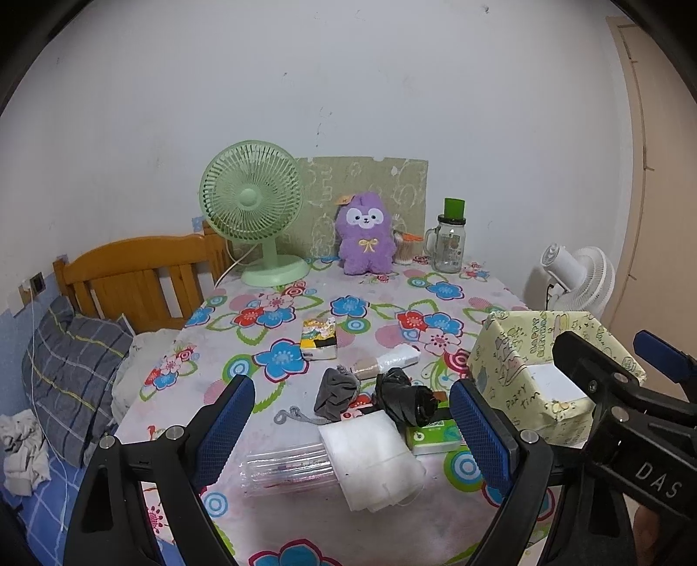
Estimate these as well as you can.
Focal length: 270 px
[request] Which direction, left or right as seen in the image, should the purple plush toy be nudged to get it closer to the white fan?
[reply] right
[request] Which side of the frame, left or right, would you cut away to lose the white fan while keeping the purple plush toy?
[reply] right
